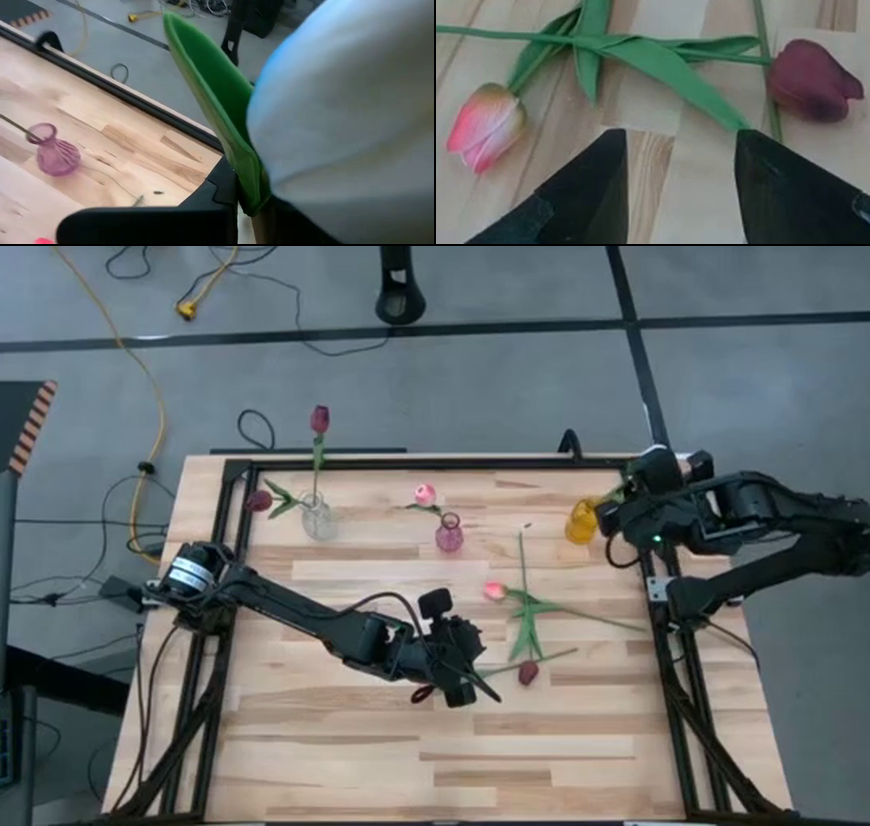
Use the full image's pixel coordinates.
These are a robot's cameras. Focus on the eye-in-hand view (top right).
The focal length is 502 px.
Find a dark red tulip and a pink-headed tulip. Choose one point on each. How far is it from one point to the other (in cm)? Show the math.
Dark red tulip: pixel (814, 79), depth ≈ 24.3 cm
Pink-headed tulip: pixel (487, 125), depth ≈ 26.4 cm
Difference across the image ≈ 16.7 cm
Depth difference = 26.4 - 24.3 = 2.1 cm
Distance = sqrt(difference across the image^2 + depth difference^2) = sqrt(16.7^2 + 2.1^2) = 16.8 cm
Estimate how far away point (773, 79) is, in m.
0.253
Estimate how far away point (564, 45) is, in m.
0.313
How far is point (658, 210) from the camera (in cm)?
25.2
